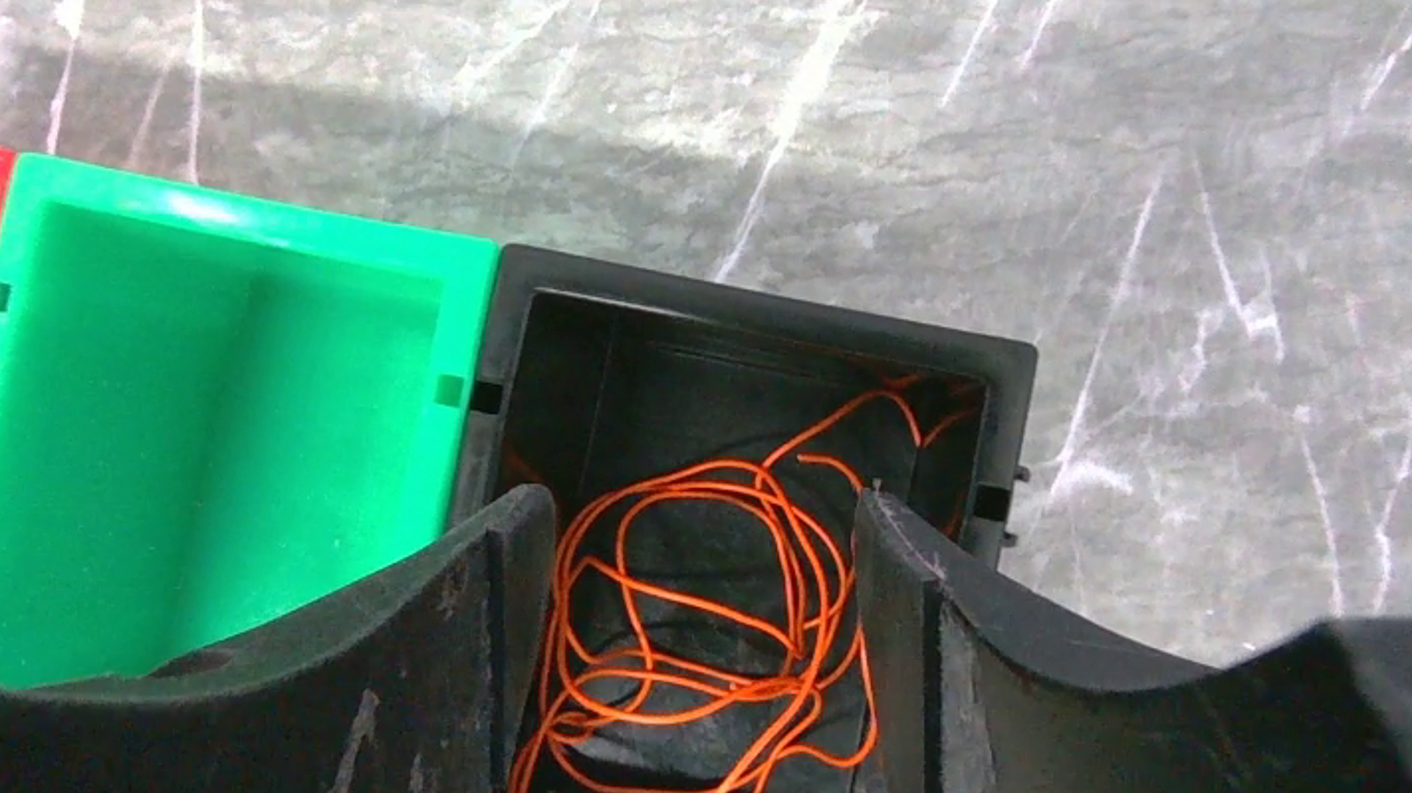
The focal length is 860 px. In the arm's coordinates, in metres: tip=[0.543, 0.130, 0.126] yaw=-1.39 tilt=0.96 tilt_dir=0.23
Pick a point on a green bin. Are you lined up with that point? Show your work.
Green bin: pixel (238, 248)
Spot straight below the gripper: (742, 494)
Gap right in the image ~ -0.124 m
Gap up in the image ~ 0.062 m
Image right, in the arm's axes = (cos(yaw), sin(yaw)) = (cos(-1.39), sin(-1.39)) = (0.180, -0.984)
Image up, in the arm's axes = (-sin(yaw), cos(yaw)) = (0.984, 0.180)
Move = gap right * image right + gap up * image up = -0.124 * (0.180, -0.984) + 0.062 * (0.984, 0.180) = (0.039, 0.133) m
Goal = tip + move = (0.543, 0.130) + (0.039, 0.133) = (0.582, 0.263) m
Length of the move = sqrt(0.039**2 + 0.133**2) = 0.139 m
Lined up (within 0.02 m)? 0.139 >= 0.02, so no
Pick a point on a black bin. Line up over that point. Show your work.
Black bin: pixel (754, 326)
Spot straight below the gripper: (742, 494)
Gap right in the image ~ 0.008 m
Gap up in the image ~ 0.037 m
Image right, in the arm's axes = (cos(yaw), sin(yaw)) = (cos(-1.39), sin(-1.39)) = (0.180, -0.984)
Image up, in the arm's axes = (-sin(yaw), cos(yaw)) = (0.984, 0.180)
Move = gap right * image right + gap up * image up = 0.008 * (0.180, -0.984) + 0.037 * (0.984, 0.180) = (0.038, -0.001) m
Goal = tip + move = (0.543, 0.130) + (0.038, -0.001) = (0.581, 0.129) m
Length of the move = sqrt(0.038**2 + (-0.001)**2) = 0.038 m
Lined up before the move (within 0.02 m)? 0.038 >= 0.02, so no
